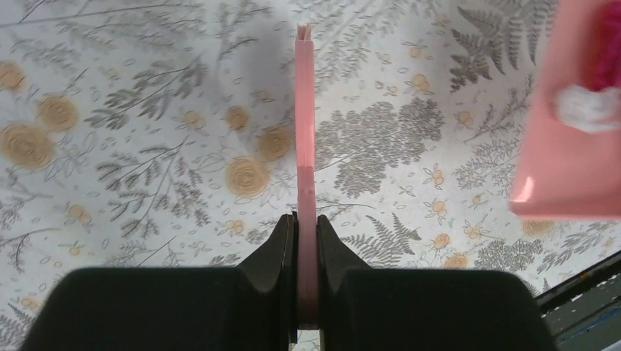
Say which is nearer to the lens: the point at (414, 43) or the white wad seen at (589, 108). Tell me briefly.
Answer:
The white wad seen at (589, 108) is closest.
Looking at this photo, what's the depth of the dustpan seen at (564, 146)? Tell me briefly.
Answer:
Roughly 21.3cm.
how far between the point at (20, 87) and the dustpan seen at (564, 146)
Tell me briefly.
Answer:
Estimated: 40.5cm.
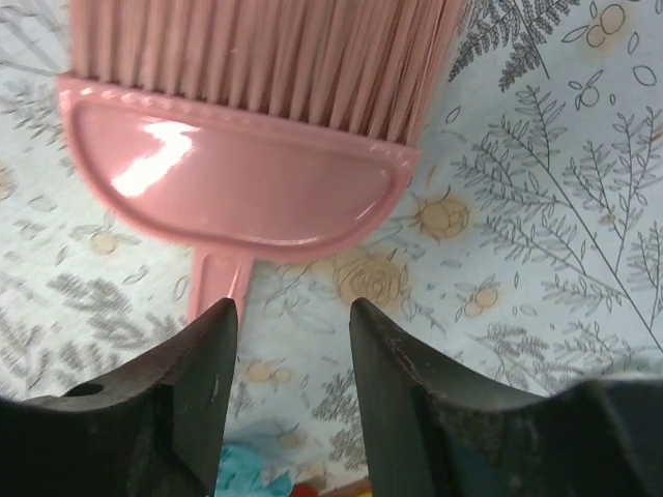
Say which is nearer to the lens: the brush seen at (244, 166) or the point at (294, 369). Tell me briefly.
Answer:
The brush seen at (244, 166) is closest.
Looking at this photo, what's the depth of the point at (488, 177)? Tell me briefly.
Answer:
Roughly 17.6cm.
how far between the point at (294, 369) and the brush seen at (244, 166)
Tell me briefly.
Answer:
Estimated: 9.9cm.
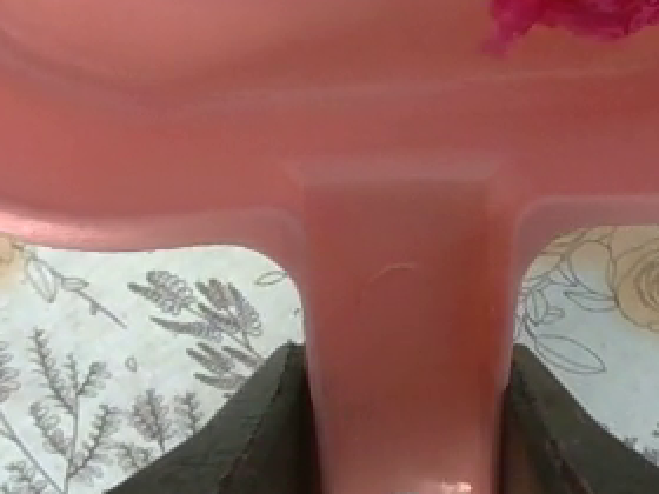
Looking at this photo, what's the depth of the point at (52, 74)? Tell me briefly.
Answer:
Roughly 13.3cm.
how far between the point at (471, 45) and the point at (476, 175)
Tell me briefly.
Answer:
Estimated: 2.3cm.
